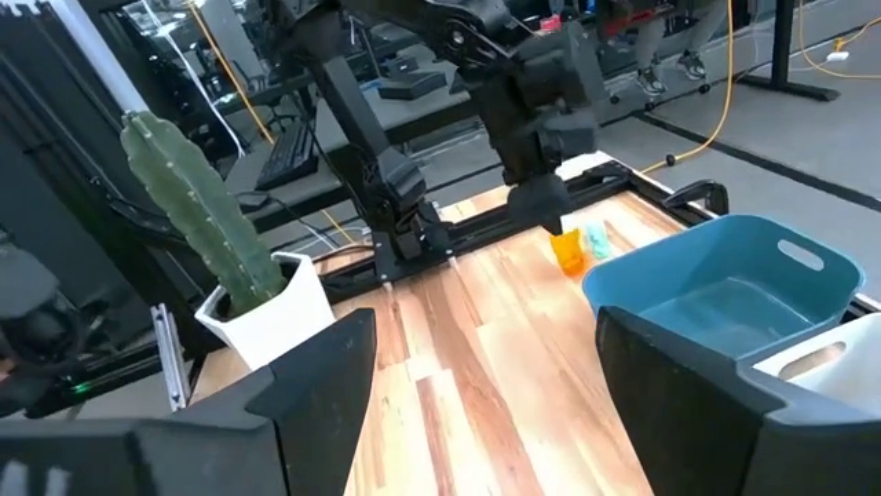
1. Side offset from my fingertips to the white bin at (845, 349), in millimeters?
right 287 millimeters
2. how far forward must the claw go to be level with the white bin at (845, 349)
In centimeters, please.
18.9 centimeters
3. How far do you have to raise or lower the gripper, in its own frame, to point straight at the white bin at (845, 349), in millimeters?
down 132 millimeters
